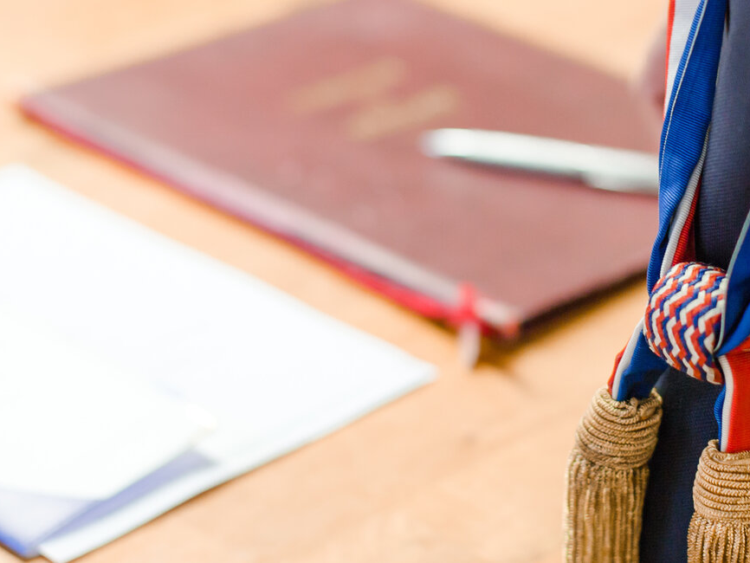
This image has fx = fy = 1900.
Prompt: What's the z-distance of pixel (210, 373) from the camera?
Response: 780 mm

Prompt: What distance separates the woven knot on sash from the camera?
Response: 628 mm

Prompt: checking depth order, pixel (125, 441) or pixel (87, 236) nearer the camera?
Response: Pixel (125, 441)

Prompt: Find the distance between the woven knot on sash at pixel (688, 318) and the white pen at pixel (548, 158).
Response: 317 mm

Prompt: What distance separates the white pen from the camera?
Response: 932 mm

